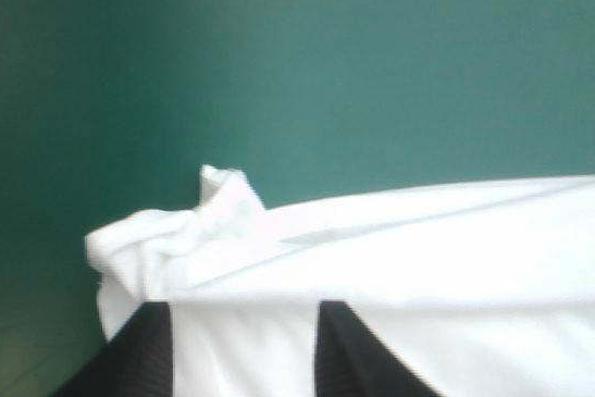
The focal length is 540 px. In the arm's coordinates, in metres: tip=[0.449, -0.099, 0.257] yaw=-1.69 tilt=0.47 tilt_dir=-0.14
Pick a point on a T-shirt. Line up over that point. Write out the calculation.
T-shirt: pixel (388, 257)
Spot straight below the gripper: (244, 291)
Offset right in the picture ≈ 0.079 m
Offset up in the picture ≈ 0.015 m
Picture right, in the arm's axes = (cos(yaw), sin(yaw)) = (cos(-1.69), sin(-1.69)) = (-0.119, -0.993)
Picture up, in the arm's axes = (-sin(yaw), cos(yaw)) = (0.993, -0.119)
Move = offset right × picture right + offset up × picture up = 0.079 × (-0.119, -0.993) + 0.015 × (0.993, -0.119) = (0.005, -0.080) m
Target = tip + move = (0.449, -0.099) + (0.005, -0.080) = (0.454, -0.179) m
Distance to move = √(0.005² + (-0.080)²) = 0.080 m
Lined up already (within 0.02 m)? 0.080 ≥ 0.02, so no
